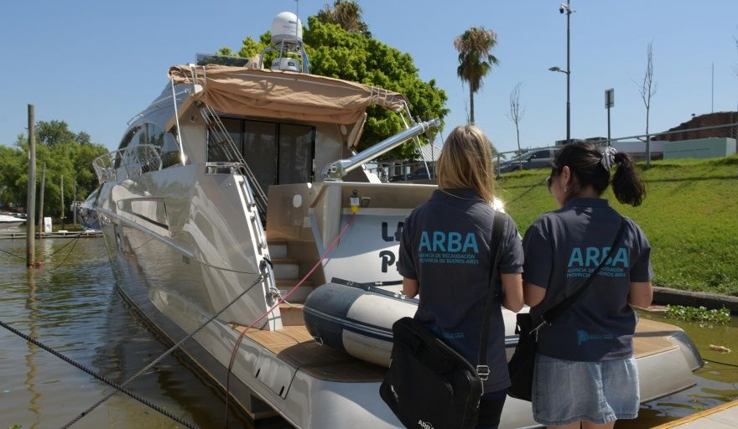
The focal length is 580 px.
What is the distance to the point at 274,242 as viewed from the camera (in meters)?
5.90

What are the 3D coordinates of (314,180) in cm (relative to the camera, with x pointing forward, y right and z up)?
(787, -75, 46)

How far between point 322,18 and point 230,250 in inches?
1146

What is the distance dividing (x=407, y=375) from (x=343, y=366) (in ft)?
4.78

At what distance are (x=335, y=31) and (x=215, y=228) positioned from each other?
19.6 m

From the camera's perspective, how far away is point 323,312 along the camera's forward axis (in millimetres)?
3609

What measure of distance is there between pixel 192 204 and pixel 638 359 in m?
3.84

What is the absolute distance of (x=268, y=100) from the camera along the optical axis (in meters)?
6.28

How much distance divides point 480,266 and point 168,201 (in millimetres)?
4516

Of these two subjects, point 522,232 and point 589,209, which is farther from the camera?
point 522,232

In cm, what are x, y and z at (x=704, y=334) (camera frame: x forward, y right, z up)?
(705, 410, -147)

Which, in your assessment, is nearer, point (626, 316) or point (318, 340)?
point (626, 316)

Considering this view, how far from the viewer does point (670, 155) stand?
849 inches

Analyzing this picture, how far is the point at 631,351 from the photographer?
2.23 m

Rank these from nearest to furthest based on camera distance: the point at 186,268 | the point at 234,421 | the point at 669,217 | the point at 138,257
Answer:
the point at 234,421
the point at 186,268
the point at 138,257
the point at 669,217

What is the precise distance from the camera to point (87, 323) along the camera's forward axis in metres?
8.53

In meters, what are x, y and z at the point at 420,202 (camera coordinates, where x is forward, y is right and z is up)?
(5.34, 0.48, 0.11)

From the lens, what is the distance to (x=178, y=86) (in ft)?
24.5

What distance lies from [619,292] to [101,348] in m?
6.64

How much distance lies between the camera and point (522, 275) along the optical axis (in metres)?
2.22

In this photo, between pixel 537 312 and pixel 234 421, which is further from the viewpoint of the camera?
pixel 234 421

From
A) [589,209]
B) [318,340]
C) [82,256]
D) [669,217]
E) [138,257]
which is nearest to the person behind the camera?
[589,209]

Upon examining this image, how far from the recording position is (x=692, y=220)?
11.4 m
